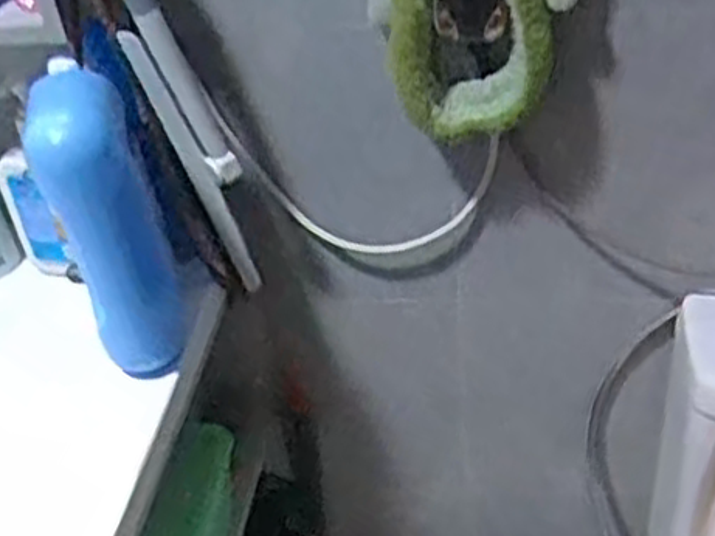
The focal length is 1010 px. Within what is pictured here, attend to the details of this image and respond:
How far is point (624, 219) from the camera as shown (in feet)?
3.340

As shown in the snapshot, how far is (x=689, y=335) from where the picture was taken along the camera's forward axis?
0.977 m

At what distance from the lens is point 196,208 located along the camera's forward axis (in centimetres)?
91.3

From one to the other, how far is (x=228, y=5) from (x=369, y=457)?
57.5 cm

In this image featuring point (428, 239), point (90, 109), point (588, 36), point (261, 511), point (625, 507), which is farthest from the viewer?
point (261, 511)

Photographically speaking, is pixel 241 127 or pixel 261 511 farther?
pixel 261 511

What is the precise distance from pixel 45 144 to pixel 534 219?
0.449 meters

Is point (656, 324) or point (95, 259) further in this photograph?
point (656, 324)

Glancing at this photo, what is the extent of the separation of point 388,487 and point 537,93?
1.940 ft

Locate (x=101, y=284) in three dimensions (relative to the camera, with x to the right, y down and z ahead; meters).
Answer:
(-0.198, 0.014, 0.804)

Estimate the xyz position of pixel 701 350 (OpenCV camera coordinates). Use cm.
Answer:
(34.1, 8.2, 98.3)

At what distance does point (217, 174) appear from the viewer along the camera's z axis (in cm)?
88.8

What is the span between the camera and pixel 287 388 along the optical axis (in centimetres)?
115.1

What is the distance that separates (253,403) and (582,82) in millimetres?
514

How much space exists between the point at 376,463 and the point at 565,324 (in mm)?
311

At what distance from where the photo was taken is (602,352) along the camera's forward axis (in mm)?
1079

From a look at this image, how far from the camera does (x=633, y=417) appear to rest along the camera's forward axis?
106.5cm

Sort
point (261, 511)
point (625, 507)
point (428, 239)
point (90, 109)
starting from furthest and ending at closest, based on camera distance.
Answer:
point (261, 511)
point (625, 507)
point (428, 239)
point (90, 109)

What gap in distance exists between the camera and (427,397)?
1.157m

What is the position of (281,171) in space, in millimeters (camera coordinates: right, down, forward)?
(-70, -89, 966)

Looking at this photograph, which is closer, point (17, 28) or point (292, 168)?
point (17, 28)

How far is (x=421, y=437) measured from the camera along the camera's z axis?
1.199 m

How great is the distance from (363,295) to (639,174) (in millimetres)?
300
